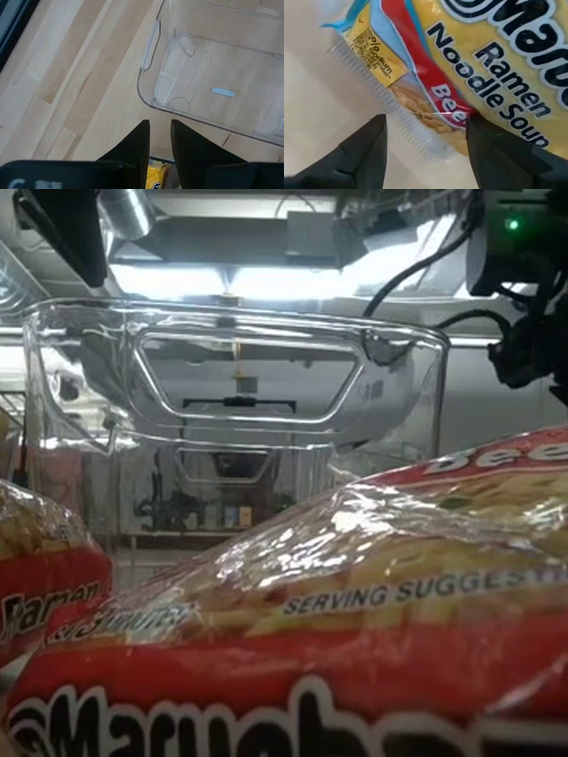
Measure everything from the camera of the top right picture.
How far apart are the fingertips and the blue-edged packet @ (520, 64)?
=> 0.047 m.
